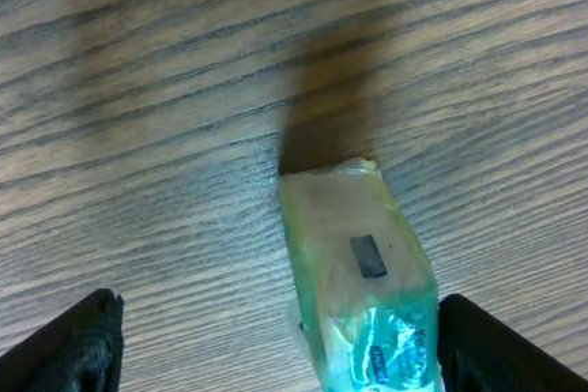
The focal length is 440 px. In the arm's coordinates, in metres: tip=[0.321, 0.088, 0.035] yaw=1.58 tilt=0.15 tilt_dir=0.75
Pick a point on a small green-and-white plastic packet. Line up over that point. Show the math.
Small green-and-white plastic packet: pixel (366, 285)
Going straight down, the gripper lands at: (277, 198)
Error right in the picture ~ 0.015 m
Error up in the picture ~ 0.013 m, after correcting for the viewing angle (in raw pixels, the point is below the landing spot)
Picture right, in the arm's axes = (cos(yaw), sin(yaw)) = (cos(1.58), sin(1.58)) = (-0.009, 1.000)
Picture up, in the arm's axes = (-sin(yaw), cos(yaw)) = (-1.000, -0.009)
Move = error right * picture right + error up * picture up = 0.015 * (-0.009, 1.000) + 0.013 * (-1.000, -0.009) = (-0.013, 0.015) m
Goal = tip + move = (0.321, 0.088) + (-0.013, 0.015) = (0.308, 0.103) m
Length of the move = sqrt((-0.013)**2 + 0.015**2) = 0.01985 m
Lined up already (within 0.02 m)? 0.01985 < 0.02, so yes
